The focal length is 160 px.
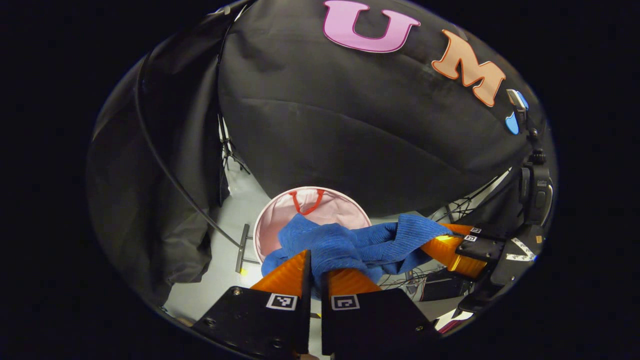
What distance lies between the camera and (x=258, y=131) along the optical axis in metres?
0.567

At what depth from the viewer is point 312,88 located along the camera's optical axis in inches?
16.76

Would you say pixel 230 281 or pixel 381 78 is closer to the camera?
pixel 381 78

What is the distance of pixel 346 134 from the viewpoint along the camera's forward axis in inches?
20.83

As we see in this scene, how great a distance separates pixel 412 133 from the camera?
18.65 inches

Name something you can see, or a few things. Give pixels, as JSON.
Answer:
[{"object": "pink laundry hamper", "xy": [332, 207]}, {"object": "blue ribbed garment", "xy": [349, 242]}]

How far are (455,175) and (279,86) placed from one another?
30.15 inches

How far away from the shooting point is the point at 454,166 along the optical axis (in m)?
0.474

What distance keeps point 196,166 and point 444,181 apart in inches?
41.44

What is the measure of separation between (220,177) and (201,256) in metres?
0.561

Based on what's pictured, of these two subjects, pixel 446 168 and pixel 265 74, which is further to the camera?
pixel 446 168

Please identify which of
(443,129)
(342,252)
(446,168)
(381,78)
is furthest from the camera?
(446,168)

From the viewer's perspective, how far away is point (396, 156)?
0.550 meters

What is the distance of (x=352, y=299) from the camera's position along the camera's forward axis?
0.063m

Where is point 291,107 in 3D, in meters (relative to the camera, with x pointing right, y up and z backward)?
(-0.099, 0.292, -0.478)

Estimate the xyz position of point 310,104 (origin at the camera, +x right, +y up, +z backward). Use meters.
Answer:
(-0.032, 0.294, -0.467)

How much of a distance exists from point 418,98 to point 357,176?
429 millimetres

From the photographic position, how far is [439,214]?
3.937ft
